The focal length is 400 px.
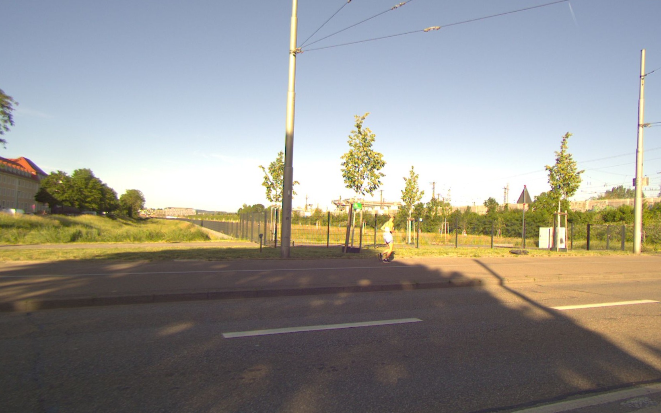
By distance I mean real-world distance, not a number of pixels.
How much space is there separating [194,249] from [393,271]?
20.9 feet

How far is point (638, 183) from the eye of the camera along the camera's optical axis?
2022cm

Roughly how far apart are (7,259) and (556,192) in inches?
872

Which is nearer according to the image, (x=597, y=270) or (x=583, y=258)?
(x=597, y=270)

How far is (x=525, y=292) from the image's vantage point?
852 cm

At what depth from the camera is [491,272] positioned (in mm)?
11028

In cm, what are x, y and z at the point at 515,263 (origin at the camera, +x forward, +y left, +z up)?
(1308, -621, -184)

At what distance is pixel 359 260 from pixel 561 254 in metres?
10.6

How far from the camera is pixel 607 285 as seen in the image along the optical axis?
10.0 meters

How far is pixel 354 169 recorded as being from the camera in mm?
15924

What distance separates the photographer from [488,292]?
8.40 metres

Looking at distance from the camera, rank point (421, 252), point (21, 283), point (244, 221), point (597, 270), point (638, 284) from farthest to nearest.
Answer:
point (244, 221), point (421, 252), point (597, 270), point (638, 284), point (21, 283)

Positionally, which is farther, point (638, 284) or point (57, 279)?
point (638, 284)

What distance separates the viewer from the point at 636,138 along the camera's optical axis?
2031 cm

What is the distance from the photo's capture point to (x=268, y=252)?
13.0 metres

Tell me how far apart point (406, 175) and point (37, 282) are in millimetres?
27433

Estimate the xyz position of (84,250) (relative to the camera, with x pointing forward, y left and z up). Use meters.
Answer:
(11.19, 6.86, -1.18)

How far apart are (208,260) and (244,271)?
181 centimetres

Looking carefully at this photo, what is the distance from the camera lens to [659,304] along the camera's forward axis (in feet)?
24.1

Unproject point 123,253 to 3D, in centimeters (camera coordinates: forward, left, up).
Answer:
(1107, 572, -127)

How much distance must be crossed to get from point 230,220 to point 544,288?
82.5 feet

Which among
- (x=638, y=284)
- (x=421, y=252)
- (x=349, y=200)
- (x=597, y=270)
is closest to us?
(x=638, y=284)

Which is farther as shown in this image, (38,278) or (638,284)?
(638,284)
